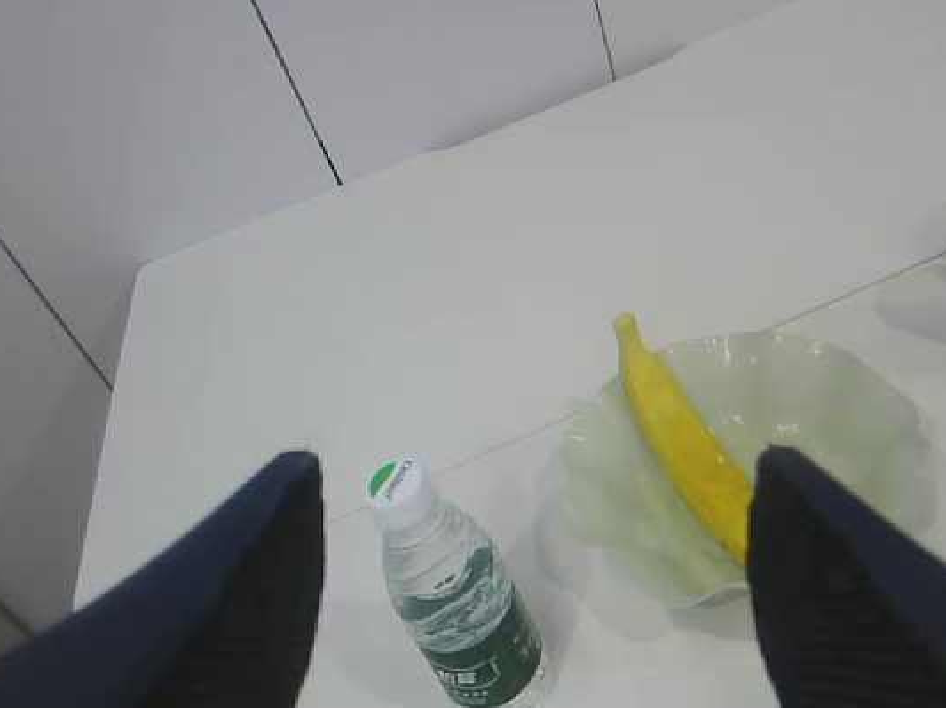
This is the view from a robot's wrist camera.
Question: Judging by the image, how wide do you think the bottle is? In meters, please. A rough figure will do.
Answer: 0.06 m

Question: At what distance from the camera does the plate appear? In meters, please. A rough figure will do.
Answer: 0.55 m

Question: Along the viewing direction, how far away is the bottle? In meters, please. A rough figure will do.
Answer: 0.43 m

